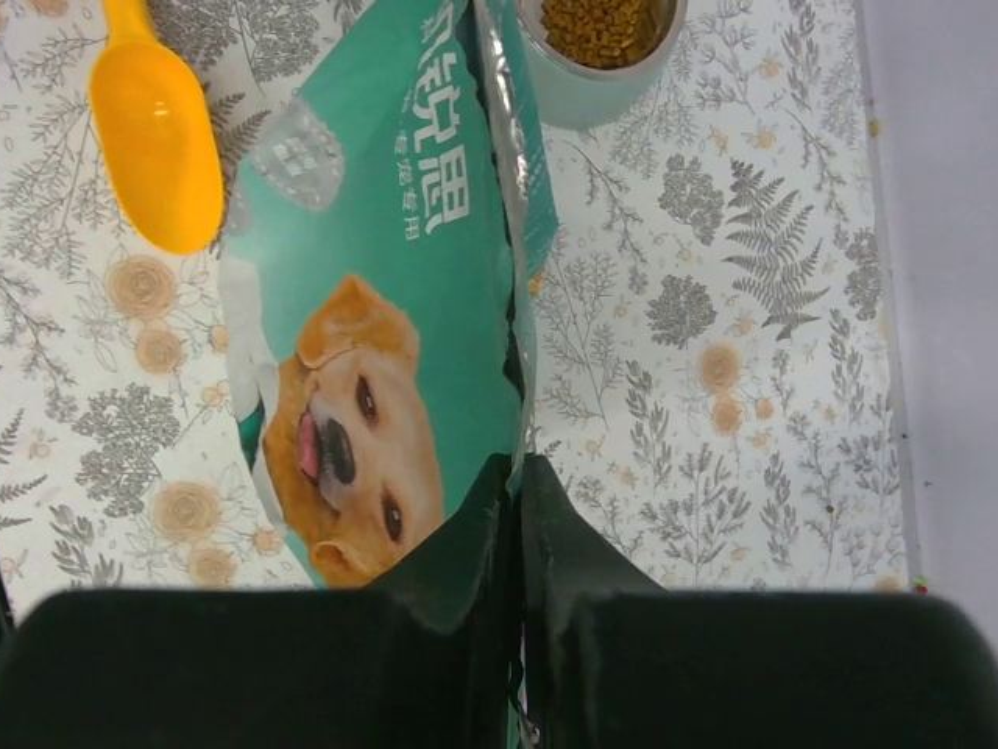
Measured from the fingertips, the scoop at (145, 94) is 0.38 metres away.
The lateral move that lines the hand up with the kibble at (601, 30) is 0.06 metres right.
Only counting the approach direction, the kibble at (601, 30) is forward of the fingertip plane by 0.42 metres.
